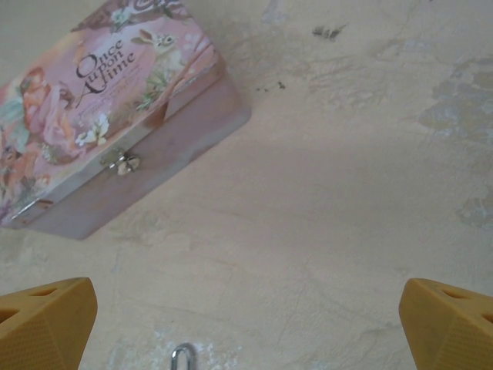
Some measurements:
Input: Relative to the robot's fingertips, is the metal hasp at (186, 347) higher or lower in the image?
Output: lower
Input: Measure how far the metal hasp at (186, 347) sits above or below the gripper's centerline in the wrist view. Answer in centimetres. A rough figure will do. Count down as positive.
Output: +17
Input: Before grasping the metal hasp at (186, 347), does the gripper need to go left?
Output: yes
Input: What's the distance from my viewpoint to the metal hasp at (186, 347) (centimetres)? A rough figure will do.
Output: 25
